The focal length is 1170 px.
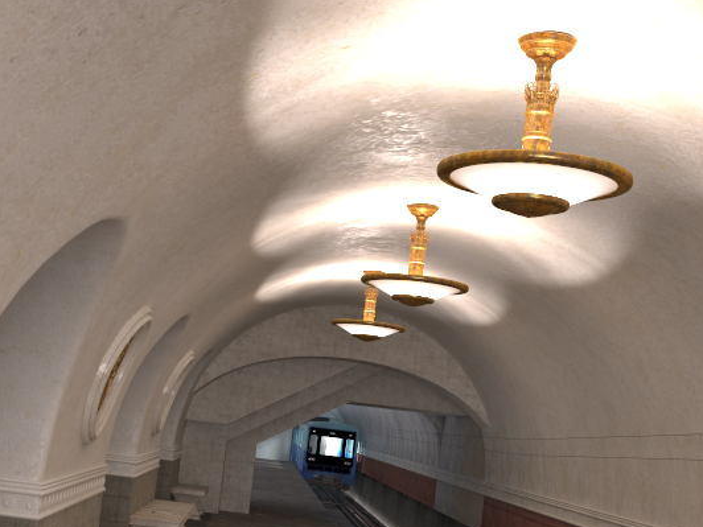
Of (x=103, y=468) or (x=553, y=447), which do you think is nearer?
(x=103, y=468)

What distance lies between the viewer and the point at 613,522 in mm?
13546

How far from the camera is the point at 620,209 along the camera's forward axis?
30.4ft

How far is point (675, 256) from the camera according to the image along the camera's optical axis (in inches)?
369

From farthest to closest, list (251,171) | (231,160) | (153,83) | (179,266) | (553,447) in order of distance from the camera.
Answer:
(553,447), (179,266), (251,171), (231,160), (153,83)

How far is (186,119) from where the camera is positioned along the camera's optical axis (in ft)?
19.2

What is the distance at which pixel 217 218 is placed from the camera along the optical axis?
8.85m

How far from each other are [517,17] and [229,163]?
2112 mm

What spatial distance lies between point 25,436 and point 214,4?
13.6 ft

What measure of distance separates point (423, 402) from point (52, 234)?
18.0 meters

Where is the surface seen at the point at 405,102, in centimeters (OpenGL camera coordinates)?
(33, 102, -759)

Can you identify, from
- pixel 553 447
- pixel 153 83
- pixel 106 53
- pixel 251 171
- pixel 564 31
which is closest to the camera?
pixel 106 53

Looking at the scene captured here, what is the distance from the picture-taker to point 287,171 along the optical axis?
28.2ft

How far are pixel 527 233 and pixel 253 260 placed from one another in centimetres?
288

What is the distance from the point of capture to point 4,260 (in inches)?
195

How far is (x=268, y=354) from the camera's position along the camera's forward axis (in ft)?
67.1

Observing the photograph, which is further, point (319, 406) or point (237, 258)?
point (319, 406)

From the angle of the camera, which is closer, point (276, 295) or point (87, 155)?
point (87, 155)

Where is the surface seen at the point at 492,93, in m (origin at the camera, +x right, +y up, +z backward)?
(0.86, 1.05, -7.48)

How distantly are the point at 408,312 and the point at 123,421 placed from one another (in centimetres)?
690

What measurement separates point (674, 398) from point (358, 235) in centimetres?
372

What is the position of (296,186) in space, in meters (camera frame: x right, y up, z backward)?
(-0.44, 0.61, -9.37)

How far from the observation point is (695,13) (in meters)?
5.83
